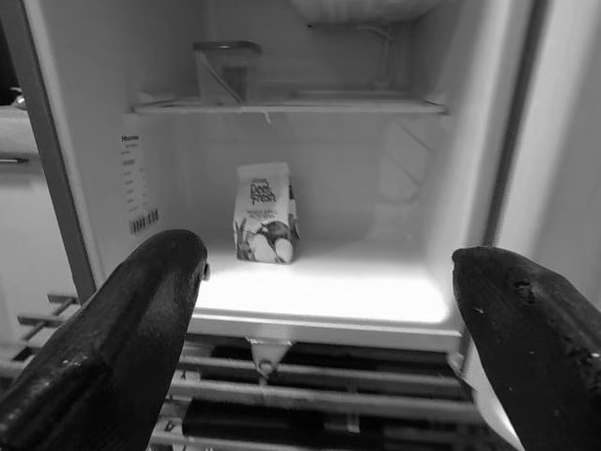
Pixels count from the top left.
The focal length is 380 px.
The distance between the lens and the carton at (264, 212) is 17.9 in.
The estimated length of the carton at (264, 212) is 4.7 in.
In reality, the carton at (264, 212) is 2.9 in wide.
